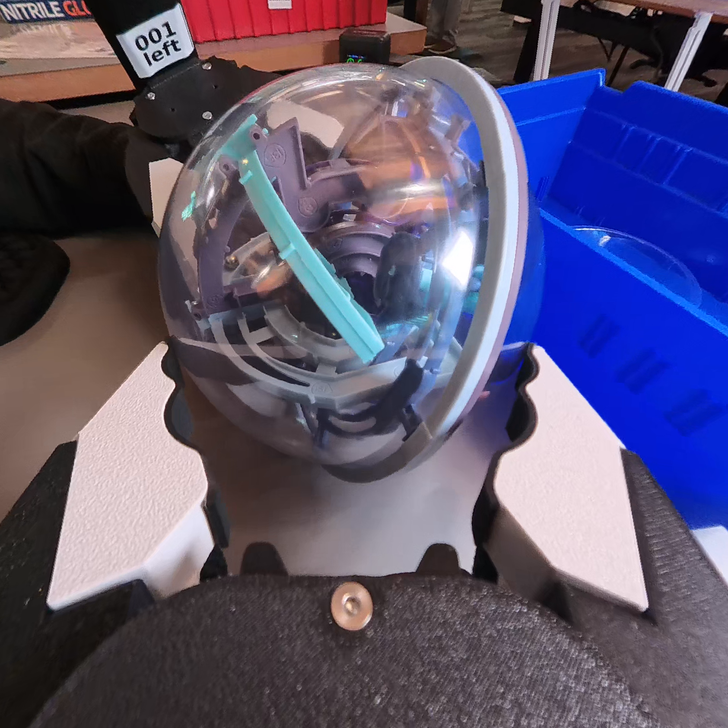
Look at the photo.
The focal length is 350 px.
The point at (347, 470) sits 121mm from the camera.
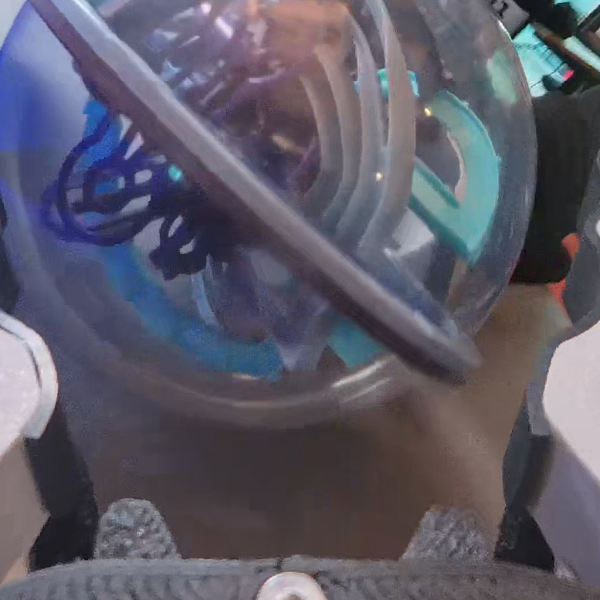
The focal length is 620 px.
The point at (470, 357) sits 121mm from the camera.
